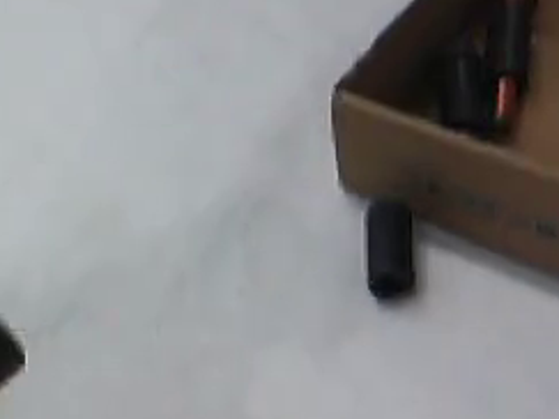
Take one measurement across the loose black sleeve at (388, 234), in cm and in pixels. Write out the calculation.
Physical size ~ 4.0 cm
Endpoints: (387, 198), (392, 300)
Size in the image = sqrt((392 - 387)**2 + (300 - 198)**2) = 102 px
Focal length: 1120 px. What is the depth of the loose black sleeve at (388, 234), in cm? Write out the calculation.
Depth = focal length * physical size / size in the image = 1120 * 4.0 / 102 = 43.9 cm
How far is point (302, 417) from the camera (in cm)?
41.3
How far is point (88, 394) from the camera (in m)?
0.44
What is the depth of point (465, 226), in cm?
43.0
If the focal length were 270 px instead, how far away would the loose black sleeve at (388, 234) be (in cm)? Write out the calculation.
Depth = focal length * physical size / size in the image = 270 * 4.0 / 102 = 10.6 cm
